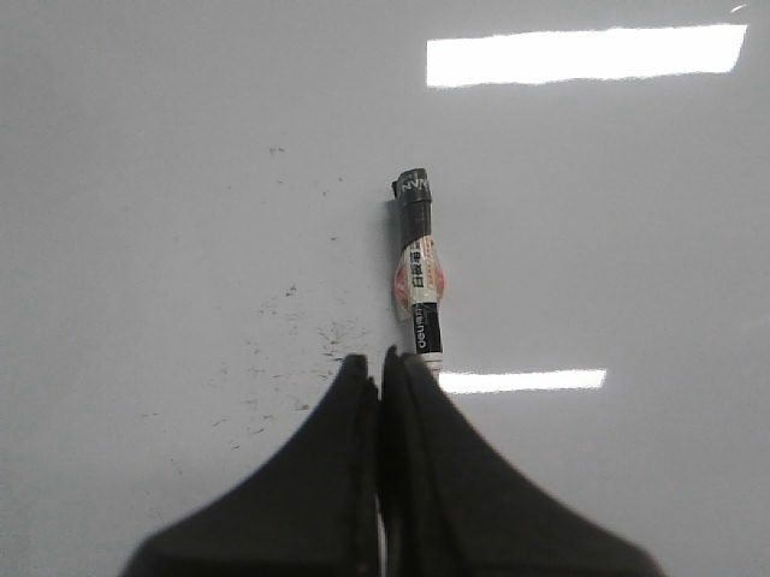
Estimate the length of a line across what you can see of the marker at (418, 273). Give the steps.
Actual span ≈ 2.7 cm
Endpoints: (396, 274), (443, 273)
Apparent span = √((443 − 396)² + (274 − 273)²) = 47 px
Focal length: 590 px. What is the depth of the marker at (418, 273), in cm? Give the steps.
Distance = focal length × actual span ÷ apparent span = 590 × 2.7 ÷ 47 = 33.9 cm
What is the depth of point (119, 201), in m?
0.363
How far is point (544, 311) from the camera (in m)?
0.351
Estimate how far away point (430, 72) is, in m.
0.390
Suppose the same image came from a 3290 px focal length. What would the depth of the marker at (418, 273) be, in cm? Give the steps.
Distance = focal length × actual span ÷ apparent span = 3290 × 2.7 ÷ 47 = 189.0 cm
